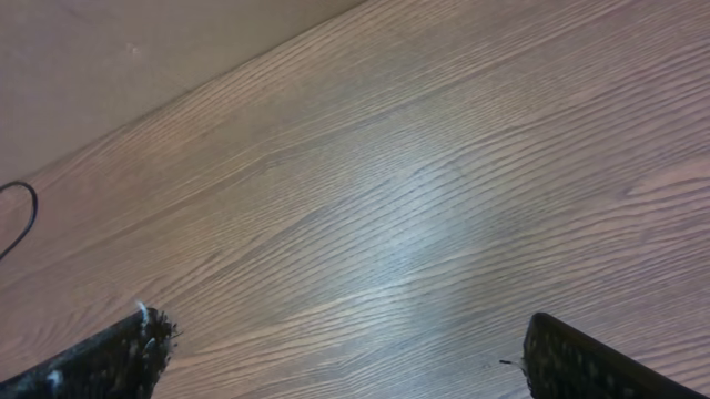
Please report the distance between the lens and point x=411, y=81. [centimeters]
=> It's about 47.9 cm away.
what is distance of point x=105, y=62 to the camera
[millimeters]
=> Estimated at 455 mm.
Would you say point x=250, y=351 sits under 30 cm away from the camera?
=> nope
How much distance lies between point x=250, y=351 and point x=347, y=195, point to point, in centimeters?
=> About 24.8 cm, straight-line.
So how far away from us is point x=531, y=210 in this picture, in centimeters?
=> About 42.4 cm from the camera.
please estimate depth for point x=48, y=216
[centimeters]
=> Depth: 59.1 cm.
